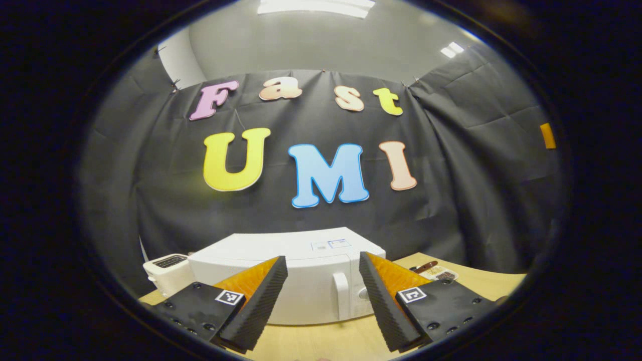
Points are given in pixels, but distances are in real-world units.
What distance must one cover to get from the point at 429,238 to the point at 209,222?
110.7 cm

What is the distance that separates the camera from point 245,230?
1.928 ft

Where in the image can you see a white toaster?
(168, 274)

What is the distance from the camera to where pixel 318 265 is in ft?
0.855

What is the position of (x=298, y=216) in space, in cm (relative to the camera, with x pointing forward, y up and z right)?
(65.4, -16.2, -9.8)

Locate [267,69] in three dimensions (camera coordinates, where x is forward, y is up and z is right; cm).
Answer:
(82.7, 92.7, -38.8)

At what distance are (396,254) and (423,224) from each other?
240 mm

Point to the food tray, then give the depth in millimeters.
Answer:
(439,274), 384 millimeters

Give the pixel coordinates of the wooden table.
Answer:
[321, 341]

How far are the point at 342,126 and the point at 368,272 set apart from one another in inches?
32.62

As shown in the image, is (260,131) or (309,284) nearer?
(309,284)

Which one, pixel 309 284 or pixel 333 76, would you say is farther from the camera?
pixel 333 76

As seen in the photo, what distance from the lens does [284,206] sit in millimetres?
652

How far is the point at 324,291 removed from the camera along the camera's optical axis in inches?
9.92

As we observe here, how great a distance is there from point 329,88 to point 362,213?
2.878 ft

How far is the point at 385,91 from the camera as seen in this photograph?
3.220 ft

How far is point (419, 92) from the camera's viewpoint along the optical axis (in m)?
0.964

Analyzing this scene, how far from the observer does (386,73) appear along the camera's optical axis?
3.372 feet

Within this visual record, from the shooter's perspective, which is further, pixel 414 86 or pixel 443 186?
pixel 414 86

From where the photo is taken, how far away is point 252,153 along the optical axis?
0.662m

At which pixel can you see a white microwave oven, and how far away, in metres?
(301, 280), 0.250 metres
